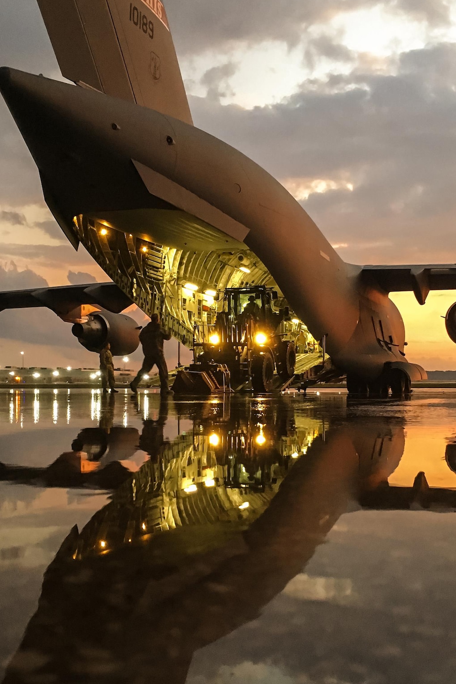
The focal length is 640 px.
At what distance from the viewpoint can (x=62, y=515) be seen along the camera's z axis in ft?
7.25

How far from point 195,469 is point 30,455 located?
1248 mm

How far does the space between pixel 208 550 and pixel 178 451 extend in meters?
2.32

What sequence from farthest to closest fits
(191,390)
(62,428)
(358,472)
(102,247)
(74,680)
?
1. (191,390)
2. (102,247)
3. (62,428)
4. (358,472)
5. (74,680)

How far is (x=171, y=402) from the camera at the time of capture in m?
11.3

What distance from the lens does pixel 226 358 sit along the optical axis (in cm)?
1529

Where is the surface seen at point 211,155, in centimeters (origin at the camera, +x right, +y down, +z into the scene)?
(-25, -280, 973)

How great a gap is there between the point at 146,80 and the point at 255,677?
12.4 m

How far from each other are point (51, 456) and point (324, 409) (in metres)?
5.72

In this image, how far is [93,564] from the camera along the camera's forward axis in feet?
5.32

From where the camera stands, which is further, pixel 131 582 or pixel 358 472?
pixel 358 472

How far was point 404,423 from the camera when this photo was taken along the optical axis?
645 cm

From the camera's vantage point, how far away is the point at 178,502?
242 cm

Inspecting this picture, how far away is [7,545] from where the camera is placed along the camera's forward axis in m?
1.84

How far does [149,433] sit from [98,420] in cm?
197

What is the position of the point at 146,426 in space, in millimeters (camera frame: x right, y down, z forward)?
(-786, 812, 6175)

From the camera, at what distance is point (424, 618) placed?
1.26 meters

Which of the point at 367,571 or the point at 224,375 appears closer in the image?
the point at 367,571

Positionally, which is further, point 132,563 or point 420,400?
point 420,400

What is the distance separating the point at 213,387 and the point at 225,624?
558 inches

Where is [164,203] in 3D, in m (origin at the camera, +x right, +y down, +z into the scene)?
(-0.95, -2.07, 9.63)

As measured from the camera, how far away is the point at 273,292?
15935mm

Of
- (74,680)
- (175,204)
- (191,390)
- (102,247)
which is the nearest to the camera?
(74,680)
